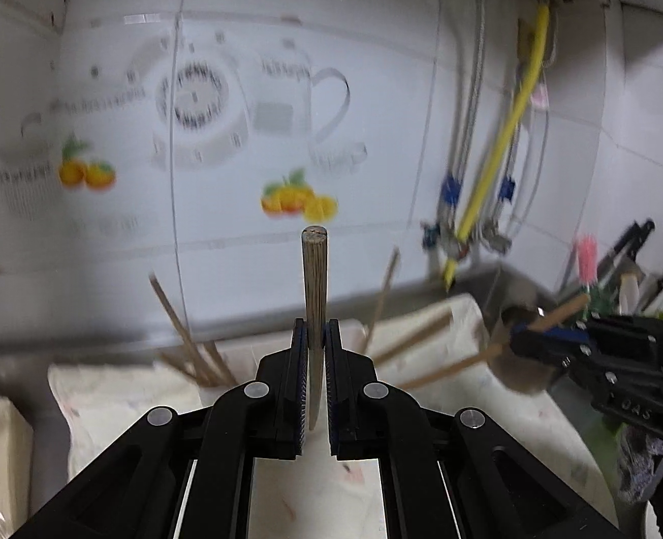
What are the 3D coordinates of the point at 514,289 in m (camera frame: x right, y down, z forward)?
(0.411, 0.050, 0.616)

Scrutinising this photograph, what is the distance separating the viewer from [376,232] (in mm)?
442

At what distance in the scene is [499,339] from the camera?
19.06 inches

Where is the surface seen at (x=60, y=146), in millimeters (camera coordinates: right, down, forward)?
(-261, -114, 199)

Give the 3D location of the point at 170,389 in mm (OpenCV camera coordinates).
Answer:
(-201, 155, 338)

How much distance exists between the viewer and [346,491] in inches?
12.01

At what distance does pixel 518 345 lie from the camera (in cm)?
16.3

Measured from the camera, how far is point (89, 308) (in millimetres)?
291

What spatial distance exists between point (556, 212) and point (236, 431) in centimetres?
67.7

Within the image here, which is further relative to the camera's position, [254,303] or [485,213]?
[485,213]

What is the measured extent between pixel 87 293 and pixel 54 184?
0.435ft

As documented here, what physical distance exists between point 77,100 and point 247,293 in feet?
1.00

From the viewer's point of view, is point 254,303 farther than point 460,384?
No

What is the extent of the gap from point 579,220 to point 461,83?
14.26 inches

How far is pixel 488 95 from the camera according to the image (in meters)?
0.42

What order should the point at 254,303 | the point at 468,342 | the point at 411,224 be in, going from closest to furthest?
the point at 254,303 → the point at 411,224 → the point at 468,342

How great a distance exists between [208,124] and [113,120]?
9.9 centimetres

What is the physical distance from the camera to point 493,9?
0.34m

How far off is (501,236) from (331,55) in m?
0.41

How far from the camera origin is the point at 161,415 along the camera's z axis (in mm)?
64

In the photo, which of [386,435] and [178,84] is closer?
[386,435]

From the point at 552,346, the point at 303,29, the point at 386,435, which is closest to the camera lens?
the point at 386,435

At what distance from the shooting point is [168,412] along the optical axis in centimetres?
6.6
